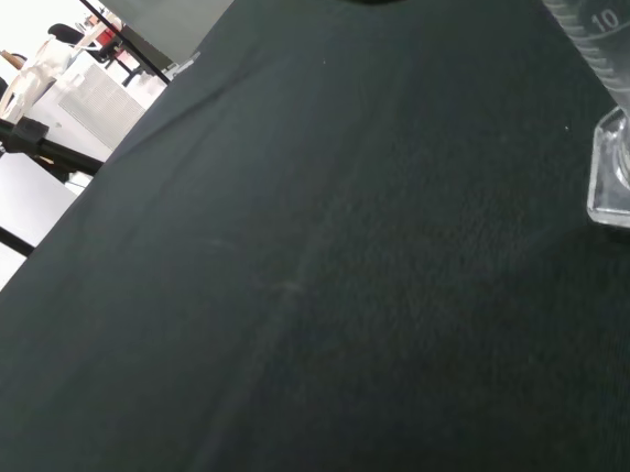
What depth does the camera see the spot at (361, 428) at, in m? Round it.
Roughly 0.17m
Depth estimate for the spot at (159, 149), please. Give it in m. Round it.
Roughly 0.60m
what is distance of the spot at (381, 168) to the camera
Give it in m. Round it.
Roughly 0.27m
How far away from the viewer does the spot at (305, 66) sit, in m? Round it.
Roughly 0.45m
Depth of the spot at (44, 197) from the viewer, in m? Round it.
Roughly 2.42m
